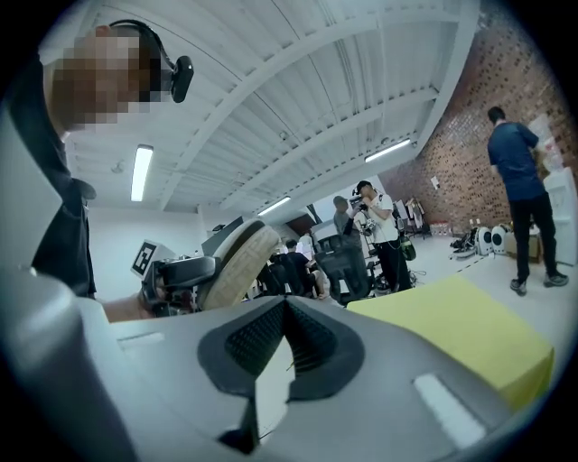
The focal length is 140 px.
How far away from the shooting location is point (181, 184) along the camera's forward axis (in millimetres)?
2254

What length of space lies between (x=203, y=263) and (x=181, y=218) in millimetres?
3627

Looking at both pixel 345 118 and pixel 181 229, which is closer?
pixel 345 118

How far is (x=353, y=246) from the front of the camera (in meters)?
1.372

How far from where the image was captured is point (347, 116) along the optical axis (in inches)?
73.09

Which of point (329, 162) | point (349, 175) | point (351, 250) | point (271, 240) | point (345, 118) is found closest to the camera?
point (271, 240)

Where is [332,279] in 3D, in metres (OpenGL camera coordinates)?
(0.558, -0.627, -1.565)

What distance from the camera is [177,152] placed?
1552 mm

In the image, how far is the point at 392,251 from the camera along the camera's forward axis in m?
1.401

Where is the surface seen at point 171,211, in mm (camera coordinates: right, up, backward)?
(-2744, 395, -2630)

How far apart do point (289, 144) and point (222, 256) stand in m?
2.656

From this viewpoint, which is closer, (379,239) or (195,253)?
(379,239)

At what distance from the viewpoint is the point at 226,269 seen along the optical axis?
0.155 meters

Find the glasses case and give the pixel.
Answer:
(237, 263)

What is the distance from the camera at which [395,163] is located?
3.189 meters

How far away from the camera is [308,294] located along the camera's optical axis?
6.906 ft

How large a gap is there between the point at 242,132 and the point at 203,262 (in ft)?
7.298

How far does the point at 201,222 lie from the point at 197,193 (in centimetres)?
73.3
